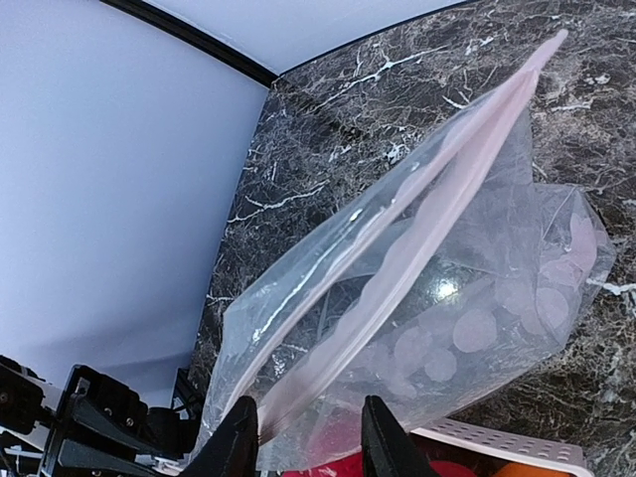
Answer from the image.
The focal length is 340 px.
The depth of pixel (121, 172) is twenty-three inches.
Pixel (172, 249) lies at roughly twenty-six inches from the camera.
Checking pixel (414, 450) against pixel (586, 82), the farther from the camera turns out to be pixel (586, 82).
